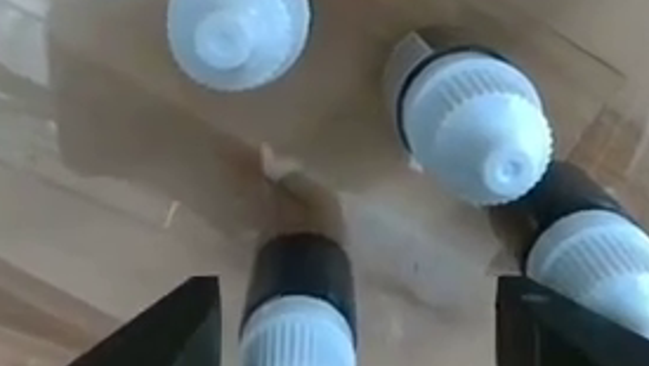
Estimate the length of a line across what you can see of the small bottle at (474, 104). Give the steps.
True span ≈ 1.6 cm
Endpoints: (417, 162), (512, 67)
Apparent span = √((512 − 417)² + (162 − 67)²) = 134 px
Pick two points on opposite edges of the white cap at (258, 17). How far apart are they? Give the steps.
True span ≈ 1.7 cm
Endpoints: (168, 17), (310, 17)
Apparent span = 310 − 168 = 142 px
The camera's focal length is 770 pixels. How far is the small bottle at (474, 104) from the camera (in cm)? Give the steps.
Distance = focal length × true span / apparent span = 770 × 1.6 / 134 = 9.2 cm
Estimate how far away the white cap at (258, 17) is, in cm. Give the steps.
Distance = focal length × true span / apparent span = 770 × 1.7 / 142 = 9.2 cm
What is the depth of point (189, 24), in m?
0.09
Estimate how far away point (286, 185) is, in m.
0.14
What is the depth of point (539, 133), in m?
0.09
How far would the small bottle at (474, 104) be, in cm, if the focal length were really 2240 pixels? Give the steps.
Distance = focal length × true span / apparent span = 2240 × 1.6 / 134 = 26.7 cm
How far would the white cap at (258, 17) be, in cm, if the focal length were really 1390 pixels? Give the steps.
Distance = focal length × true span / apparent span = 1390 × 1.7 / 142 = 16.6 cm
